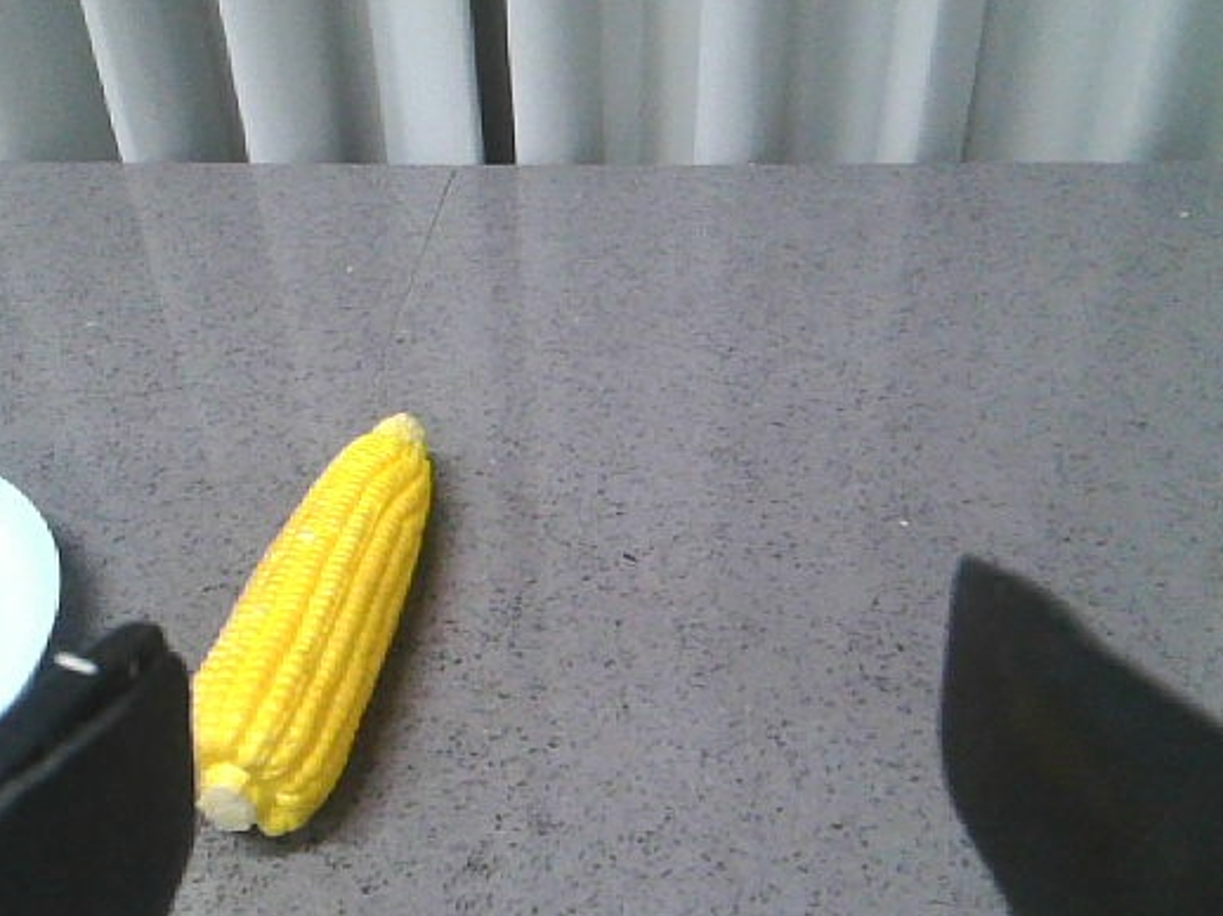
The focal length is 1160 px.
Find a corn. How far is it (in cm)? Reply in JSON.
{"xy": [284, 683], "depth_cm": 33.3}
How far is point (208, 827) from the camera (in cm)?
34.8
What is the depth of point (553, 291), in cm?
61.0
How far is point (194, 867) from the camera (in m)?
0.337
